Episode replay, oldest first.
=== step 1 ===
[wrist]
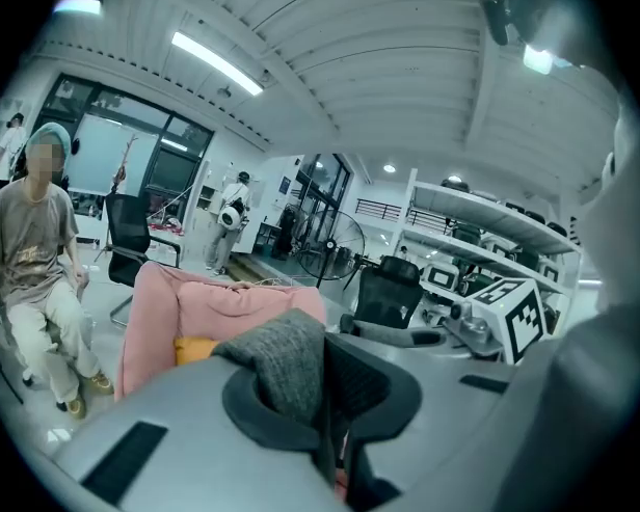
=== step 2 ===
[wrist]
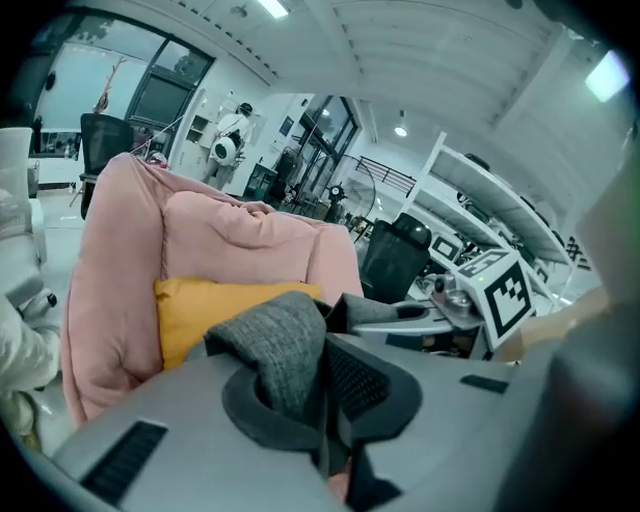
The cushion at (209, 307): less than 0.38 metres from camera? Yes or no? yes
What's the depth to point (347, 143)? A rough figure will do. 6.0 metres
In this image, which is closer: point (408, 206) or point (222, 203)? point (222, 203)
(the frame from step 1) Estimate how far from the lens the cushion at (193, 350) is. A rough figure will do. 0.3 metres
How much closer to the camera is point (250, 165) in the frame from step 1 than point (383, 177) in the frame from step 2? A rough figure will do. 3.0 metres
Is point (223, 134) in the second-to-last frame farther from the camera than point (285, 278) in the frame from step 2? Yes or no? yes
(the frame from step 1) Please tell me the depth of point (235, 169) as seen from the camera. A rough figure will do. 2.6 metres
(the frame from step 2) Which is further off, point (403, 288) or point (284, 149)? point (284, 149)
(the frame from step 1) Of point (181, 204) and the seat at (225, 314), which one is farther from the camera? point (181, 204)
